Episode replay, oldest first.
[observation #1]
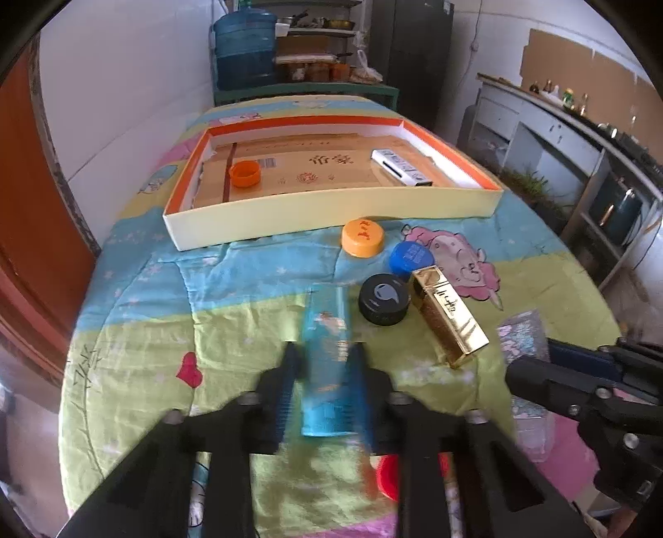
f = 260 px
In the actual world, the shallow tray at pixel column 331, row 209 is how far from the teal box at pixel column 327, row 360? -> 10.8 centimetres
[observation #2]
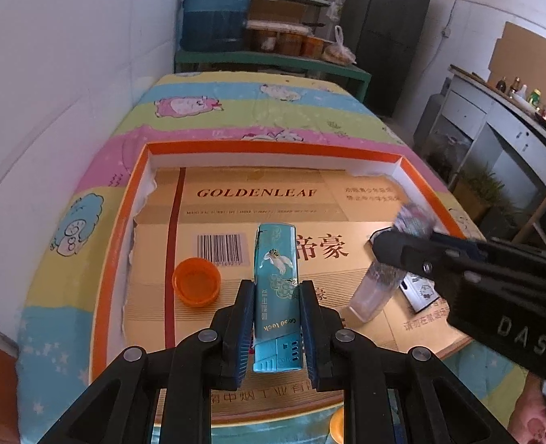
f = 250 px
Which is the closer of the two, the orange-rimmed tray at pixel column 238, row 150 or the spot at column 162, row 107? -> the orange-rimmed tray at pixel column 238, row 150
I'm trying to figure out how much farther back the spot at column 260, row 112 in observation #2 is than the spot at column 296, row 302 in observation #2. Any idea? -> 26.2 centimetres
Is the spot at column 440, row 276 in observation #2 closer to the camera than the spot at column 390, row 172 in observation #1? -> yes
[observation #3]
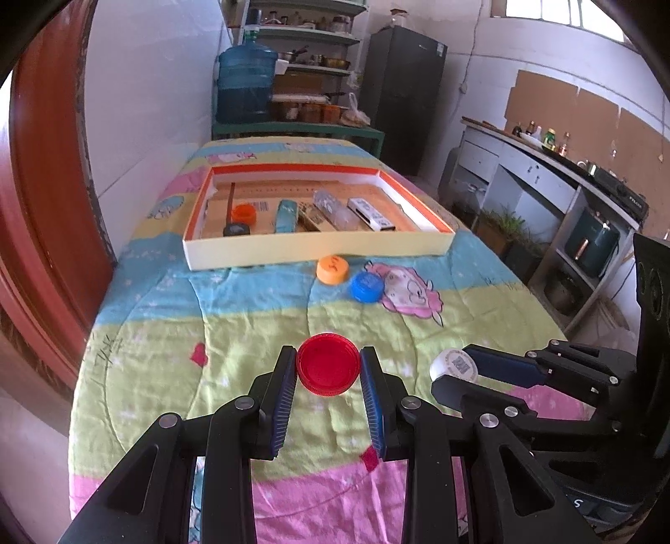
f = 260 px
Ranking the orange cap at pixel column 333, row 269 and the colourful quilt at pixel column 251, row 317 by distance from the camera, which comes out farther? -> the orange cap
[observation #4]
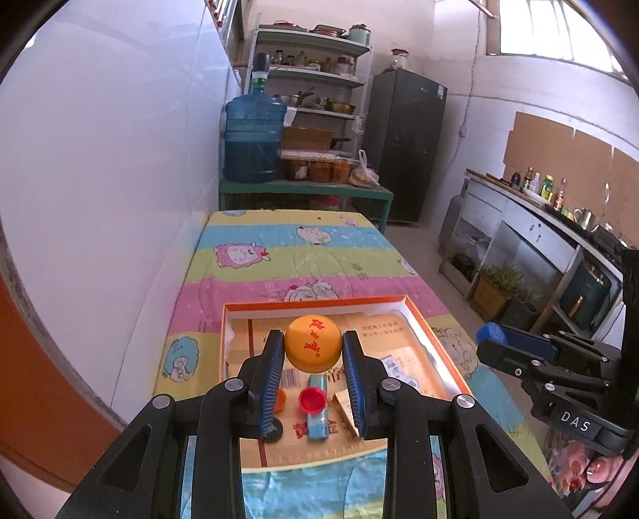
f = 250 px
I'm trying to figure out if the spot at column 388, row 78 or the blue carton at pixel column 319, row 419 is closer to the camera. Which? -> the blue carton at pixel column 319, row 419
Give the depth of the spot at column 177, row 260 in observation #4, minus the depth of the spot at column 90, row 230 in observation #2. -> 22.5 centimetres
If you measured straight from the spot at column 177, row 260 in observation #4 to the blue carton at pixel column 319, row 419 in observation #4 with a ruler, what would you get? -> 35.2 centimetres
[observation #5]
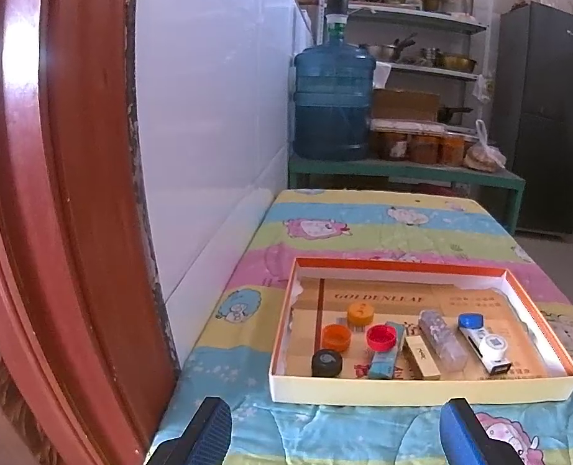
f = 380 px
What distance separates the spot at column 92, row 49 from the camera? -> 20.8 centimetres
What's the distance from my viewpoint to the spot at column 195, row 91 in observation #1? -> 48.8 centimetres
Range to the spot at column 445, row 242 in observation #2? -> 11.6 centimetres
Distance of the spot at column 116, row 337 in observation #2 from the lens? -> 11.6 centimetres
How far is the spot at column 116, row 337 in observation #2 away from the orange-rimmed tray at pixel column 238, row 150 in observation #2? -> 19.9 centimetres
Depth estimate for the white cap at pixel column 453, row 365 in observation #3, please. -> 13.4 centimetres
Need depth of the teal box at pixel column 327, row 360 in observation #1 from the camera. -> 11.7 centimetres
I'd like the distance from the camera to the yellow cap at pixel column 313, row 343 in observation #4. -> 11.6 centimetres
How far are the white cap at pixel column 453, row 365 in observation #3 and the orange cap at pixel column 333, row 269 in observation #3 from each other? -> 13.6 centimetres
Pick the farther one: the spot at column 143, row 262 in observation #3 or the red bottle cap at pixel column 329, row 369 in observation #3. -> the spot at column 143, row 262 in observation #3
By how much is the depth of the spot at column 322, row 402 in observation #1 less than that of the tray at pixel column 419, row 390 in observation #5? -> 18.5 centimetres
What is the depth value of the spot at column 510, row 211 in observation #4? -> 98.8 centimetres
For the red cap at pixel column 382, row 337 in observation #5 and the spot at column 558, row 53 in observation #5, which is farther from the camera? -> the spot at column 558, row 53 in observation #5
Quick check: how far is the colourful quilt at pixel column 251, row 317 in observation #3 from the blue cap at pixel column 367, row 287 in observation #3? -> 10.0 centimetres
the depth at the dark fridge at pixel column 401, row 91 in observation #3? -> 166.8 centimetres
